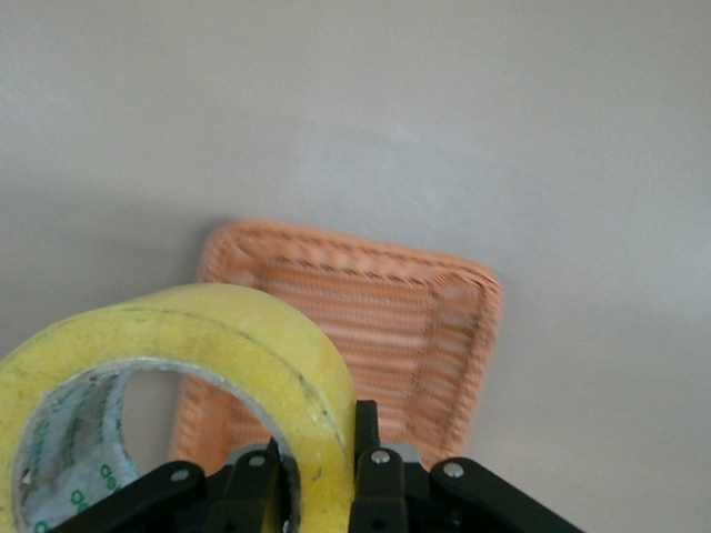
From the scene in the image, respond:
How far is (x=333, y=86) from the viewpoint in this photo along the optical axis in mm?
373

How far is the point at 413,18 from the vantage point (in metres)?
0.373

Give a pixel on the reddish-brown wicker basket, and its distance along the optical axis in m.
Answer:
(444, 322), 0.397 m

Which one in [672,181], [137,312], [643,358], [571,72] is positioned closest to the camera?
[137,312]

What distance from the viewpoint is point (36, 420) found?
0.113 metres

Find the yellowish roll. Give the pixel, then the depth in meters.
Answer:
(178,366), 0.110 meters

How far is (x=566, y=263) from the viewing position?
1.412 feet

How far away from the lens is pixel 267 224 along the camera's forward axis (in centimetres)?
33.4

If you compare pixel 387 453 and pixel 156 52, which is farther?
pixel 156 52

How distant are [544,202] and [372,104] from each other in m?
0.191

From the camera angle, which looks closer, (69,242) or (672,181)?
(69,242)

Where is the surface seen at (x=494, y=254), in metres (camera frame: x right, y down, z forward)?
(0.133, -0.013, 0.419)

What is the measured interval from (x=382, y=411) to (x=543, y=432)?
0.596 feet

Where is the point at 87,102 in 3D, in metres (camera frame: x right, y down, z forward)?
(-0.222, -0.136, 0.349)

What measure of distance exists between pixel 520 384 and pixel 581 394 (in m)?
0.073

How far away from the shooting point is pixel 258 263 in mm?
378

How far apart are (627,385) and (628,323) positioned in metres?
0.071

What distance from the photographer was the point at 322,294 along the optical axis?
1.298 feet

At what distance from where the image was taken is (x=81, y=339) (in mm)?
109
